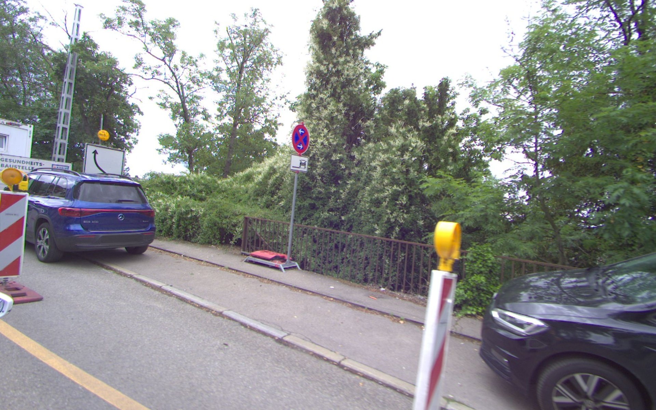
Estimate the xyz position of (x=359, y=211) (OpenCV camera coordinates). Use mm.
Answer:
(799, -71, 9055)

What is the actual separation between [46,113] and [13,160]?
6.95m

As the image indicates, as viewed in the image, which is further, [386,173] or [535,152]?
[386,173]

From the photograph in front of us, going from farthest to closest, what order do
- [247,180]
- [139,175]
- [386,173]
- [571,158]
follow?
[247,180] → [139,175] → [386,173] → [571,158]

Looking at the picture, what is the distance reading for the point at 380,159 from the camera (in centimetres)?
876

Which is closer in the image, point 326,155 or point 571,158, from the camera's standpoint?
point 571,158

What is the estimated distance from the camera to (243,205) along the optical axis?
11321 millimetres

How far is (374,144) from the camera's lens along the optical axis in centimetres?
1036

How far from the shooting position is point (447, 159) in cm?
1017

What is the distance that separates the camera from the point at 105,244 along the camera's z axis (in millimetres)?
6208

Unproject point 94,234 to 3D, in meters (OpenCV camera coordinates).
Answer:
(-4.23, 0.35, 6.05)

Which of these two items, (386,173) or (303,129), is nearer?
(303,129)

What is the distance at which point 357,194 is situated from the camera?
371 inches

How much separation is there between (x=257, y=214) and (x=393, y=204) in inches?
159

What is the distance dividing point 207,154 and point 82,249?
15.9 metres

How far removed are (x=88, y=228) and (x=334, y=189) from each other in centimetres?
575

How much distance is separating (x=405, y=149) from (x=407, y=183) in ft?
2.56

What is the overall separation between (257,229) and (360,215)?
2785 millimetres

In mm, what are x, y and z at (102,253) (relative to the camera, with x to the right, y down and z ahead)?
(-4956, 826, 7353)

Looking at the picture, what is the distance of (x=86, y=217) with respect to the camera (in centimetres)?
601

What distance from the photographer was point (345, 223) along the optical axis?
31.0 ft

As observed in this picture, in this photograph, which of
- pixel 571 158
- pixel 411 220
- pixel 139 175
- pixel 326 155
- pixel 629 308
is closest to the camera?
pixel 629 308

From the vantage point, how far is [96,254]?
7.25 m
